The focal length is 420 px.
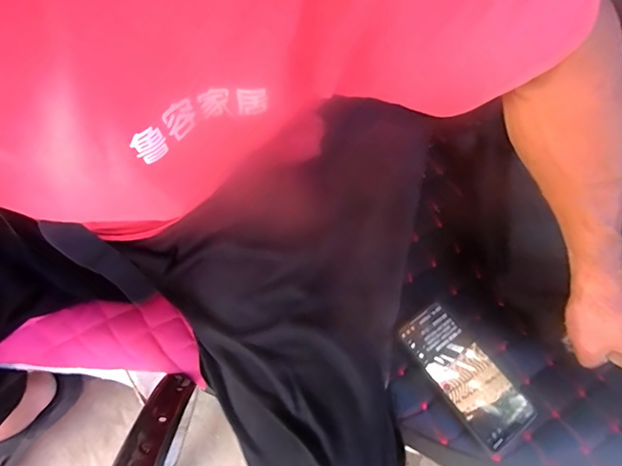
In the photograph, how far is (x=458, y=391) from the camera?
0.471 meters

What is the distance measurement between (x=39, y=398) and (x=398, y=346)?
59.7cm

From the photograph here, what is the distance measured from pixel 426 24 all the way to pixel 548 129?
17.9 cm

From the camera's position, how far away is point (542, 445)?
1.529ft

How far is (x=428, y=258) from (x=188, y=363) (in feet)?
1.075

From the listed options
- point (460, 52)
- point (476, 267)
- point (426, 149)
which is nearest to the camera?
point (460, 52)

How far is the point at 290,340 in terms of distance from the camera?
32.3 cm

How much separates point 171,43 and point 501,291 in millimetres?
500

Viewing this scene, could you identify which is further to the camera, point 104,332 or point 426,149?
point 426,149

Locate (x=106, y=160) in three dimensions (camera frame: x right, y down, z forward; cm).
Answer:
(-11.2, -3.9, 23.0)

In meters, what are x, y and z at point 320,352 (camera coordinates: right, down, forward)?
(0.007, 0.090, 0.319)

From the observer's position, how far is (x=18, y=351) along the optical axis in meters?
0.478

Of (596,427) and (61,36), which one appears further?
(596,427)

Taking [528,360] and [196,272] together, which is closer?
[196,272]

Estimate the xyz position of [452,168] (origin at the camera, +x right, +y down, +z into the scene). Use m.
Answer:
(0.205, -0.094, 0.617)

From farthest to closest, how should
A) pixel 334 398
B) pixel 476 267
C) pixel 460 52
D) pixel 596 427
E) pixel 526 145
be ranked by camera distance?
pixel 476 267, pixel 596 427, pixel 526 145, pixel 334 398, pixel 460 52

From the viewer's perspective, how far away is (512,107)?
1.149 ft

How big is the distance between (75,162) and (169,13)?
11.5cm

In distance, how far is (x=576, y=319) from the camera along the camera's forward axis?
434 millimetres

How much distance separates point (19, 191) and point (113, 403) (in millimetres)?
595

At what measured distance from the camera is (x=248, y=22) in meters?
0.187

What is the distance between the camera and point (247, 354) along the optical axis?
1.089 feet

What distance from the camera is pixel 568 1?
0.794 feet
